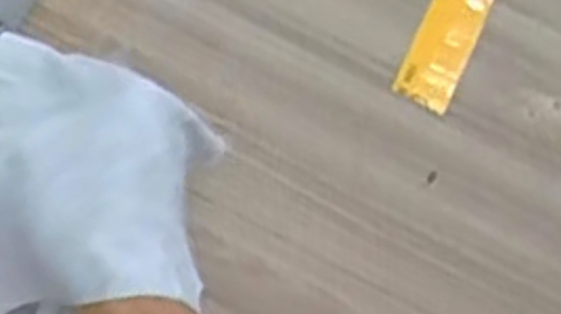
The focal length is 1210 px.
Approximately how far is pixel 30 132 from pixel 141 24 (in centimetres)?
13.6

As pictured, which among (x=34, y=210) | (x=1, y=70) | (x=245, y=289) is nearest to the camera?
(x=34, y=210)

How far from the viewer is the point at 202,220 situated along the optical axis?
1.914 ft

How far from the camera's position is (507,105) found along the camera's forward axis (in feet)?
2.047

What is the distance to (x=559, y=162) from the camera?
619 millimetres

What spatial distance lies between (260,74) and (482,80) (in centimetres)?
11.2

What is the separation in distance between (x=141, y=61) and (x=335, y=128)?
0.104 metres

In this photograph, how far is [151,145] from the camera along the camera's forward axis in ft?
1.648

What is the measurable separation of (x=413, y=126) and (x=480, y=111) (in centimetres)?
3.5

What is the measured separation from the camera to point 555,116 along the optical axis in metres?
0.626

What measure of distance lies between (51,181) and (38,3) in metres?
0.158

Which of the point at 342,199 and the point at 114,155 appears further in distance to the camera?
the point at 342,199

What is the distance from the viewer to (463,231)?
602 mm

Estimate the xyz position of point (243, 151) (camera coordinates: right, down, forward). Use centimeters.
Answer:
(-1.8, -0.3, 60.0)

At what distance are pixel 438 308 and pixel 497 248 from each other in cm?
4.2

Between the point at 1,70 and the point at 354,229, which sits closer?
the point at 1,70

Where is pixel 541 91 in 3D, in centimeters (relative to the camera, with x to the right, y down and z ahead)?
(13.1, -3.3, 62.7)

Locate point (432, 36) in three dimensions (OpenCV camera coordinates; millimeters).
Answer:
(77, -61, 626)

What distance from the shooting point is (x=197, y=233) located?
1.906 ft

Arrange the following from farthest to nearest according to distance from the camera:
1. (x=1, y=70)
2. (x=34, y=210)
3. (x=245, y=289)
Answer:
(x=245, y=289), (x=1, y=70), (x=34, y=210)

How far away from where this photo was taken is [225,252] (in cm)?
58.3

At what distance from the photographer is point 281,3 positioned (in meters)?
0.626
